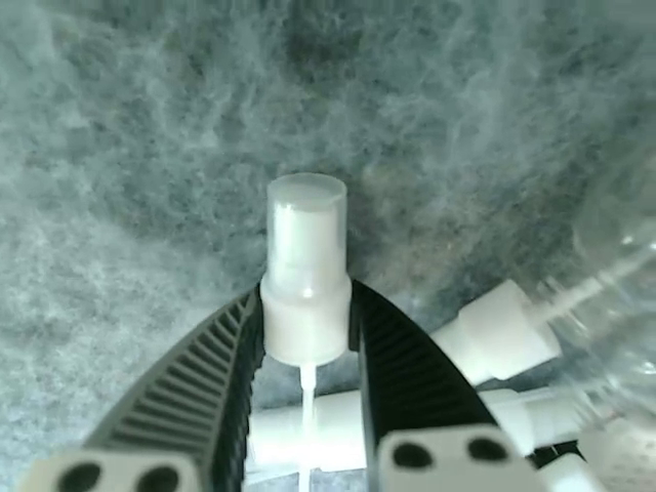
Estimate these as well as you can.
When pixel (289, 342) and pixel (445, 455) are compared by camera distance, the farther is pixel (289, 342).
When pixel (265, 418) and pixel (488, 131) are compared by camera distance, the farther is pixel (265, 418).
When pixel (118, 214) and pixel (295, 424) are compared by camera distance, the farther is pixel (295, 424).
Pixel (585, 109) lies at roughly four inches from the camera.
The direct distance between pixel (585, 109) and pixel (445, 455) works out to three inches.
